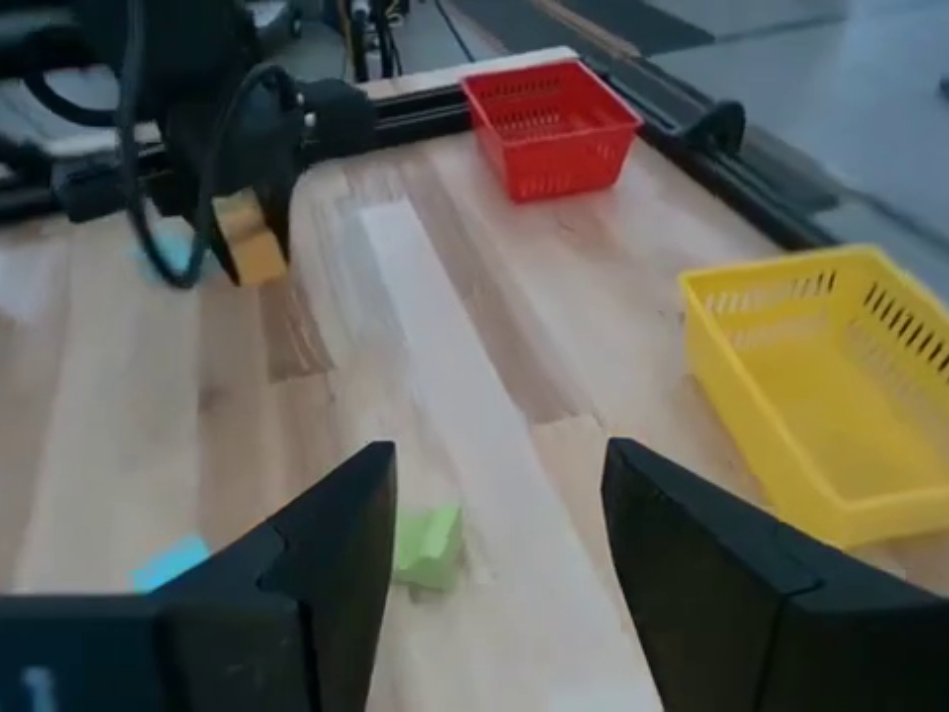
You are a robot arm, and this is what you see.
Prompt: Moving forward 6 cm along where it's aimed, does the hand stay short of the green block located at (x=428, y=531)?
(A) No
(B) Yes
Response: (B)

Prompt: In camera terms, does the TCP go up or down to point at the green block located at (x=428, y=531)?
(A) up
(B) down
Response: (B)

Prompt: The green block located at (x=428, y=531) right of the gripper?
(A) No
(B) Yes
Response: (A)

